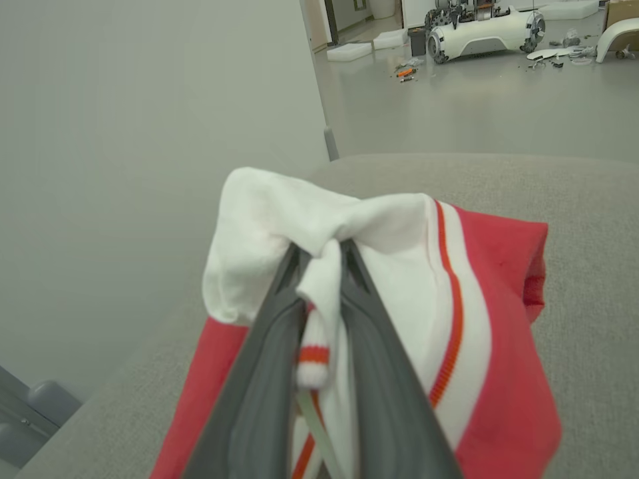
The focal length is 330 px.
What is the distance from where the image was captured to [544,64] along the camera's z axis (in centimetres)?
190.8

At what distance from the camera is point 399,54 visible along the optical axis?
109.53 inches

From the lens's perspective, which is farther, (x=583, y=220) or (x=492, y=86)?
(x=492, y=86)

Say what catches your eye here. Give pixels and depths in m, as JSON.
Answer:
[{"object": "bare grey floor", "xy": [484, 113], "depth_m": 1.563}, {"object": "walls", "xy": [85, 132], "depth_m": 0.472}]

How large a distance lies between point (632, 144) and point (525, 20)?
1.303 meters

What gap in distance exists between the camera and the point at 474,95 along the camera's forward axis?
1753 millimetres

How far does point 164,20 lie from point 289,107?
1.253ft

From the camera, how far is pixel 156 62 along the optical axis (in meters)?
0.546

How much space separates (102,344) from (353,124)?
1.602 metres

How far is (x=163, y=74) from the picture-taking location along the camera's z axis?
0.560 m

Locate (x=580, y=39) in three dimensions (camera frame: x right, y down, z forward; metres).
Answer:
(1.731, -1.325, 2.061)

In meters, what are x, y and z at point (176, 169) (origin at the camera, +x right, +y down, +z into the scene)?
(-0.278, -0.137, 0.616)

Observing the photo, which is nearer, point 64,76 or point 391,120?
point 64,76

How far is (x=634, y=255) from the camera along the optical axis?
28.0 centimetres

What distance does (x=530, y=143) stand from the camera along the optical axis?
128.7 centimetres

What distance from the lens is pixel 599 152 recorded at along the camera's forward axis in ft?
3.784

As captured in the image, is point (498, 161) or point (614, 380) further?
point (498, 161)

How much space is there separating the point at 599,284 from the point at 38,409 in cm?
72.2
